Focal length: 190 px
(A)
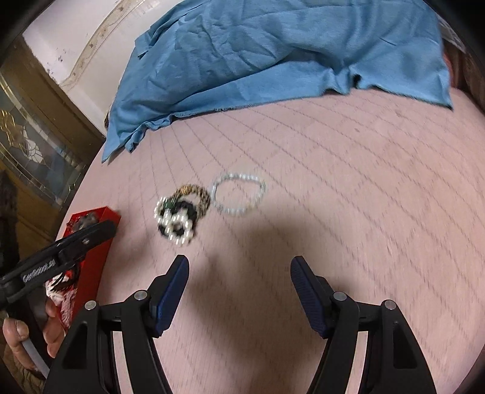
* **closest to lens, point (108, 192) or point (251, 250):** point (251, 250)
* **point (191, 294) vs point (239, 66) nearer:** point (191, 294)
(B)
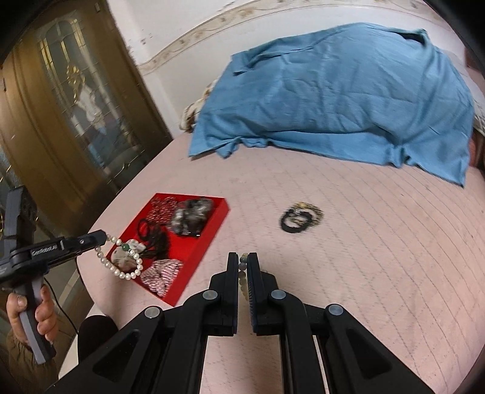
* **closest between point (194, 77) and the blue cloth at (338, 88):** the blue cloth at (338, 88)
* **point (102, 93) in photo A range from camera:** 28 inches
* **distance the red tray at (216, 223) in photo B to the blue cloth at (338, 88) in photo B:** 18 inches
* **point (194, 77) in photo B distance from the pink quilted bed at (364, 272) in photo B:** 46 inches
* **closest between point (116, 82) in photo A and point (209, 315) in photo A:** point (209, 315) in photo A
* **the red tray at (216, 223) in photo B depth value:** 14 inches
